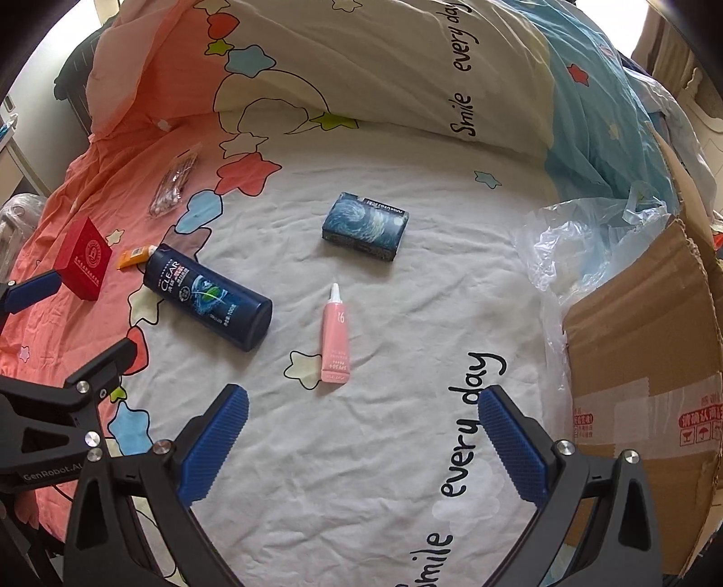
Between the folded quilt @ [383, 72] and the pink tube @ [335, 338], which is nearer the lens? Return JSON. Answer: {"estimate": "pink tube"}
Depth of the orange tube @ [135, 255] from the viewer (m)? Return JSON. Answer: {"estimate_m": 0.215}
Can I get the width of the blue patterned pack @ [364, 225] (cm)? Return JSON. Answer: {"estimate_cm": 6.4}
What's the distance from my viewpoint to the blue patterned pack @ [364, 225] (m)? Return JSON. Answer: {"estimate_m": 0.216}
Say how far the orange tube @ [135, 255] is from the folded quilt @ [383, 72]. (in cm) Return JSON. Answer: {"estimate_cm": 33.8}
